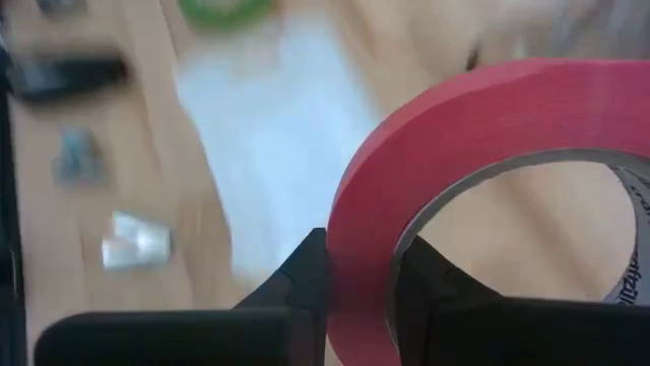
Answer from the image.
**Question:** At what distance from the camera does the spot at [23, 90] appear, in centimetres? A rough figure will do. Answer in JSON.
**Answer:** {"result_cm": 37}

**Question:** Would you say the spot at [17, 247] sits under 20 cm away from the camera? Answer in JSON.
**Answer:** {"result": false}

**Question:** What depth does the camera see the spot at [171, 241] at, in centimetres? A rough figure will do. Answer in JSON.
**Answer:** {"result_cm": 31}

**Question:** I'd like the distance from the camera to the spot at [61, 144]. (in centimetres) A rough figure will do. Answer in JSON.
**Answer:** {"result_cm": 36}

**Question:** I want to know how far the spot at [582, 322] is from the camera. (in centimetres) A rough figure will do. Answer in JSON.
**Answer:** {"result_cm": 4}

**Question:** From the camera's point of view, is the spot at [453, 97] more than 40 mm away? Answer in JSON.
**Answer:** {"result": true}

